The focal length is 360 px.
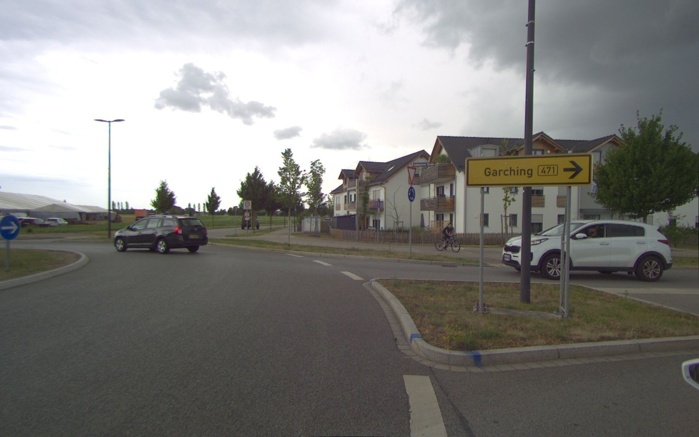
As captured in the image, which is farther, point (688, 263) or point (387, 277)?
point (688, 263)

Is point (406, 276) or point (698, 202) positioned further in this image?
point (698, 202)

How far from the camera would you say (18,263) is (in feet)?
31.0

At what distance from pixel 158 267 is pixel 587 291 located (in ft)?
34.2

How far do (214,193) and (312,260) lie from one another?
49.2 metres

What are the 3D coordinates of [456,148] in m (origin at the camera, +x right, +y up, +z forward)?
(10.10, 6.74, 34.57)

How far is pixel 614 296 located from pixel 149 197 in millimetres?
46965

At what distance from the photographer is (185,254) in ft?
44.0

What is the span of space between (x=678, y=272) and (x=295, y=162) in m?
16.8

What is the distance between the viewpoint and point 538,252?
387 inches

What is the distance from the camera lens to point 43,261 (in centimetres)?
1002

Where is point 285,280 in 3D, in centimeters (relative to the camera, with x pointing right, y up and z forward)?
(-151, -131, 818)

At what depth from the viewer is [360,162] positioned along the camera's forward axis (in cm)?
4883

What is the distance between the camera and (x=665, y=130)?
17.6m

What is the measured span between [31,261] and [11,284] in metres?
3.57

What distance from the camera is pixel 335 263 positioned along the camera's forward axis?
1140 centimetres

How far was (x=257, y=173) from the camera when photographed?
124ft

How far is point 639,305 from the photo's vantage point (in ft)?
20.3

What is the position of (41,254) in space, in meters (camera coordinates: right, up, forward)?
(-9.85, -1.02, 11.36)

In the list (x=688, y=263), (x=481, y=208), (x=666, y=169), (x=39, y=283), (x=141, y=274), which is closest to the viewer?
(x=39, y=283)

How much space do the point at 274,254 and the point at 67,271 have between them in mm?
6834

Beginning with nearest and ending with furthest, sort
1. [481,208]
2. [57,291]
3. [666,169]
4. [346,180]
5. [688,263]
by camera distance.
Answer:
[57,291] < [688,263] < [666,169] < [481,208] < [346,180]

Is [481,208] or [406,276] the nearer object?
[406,276]
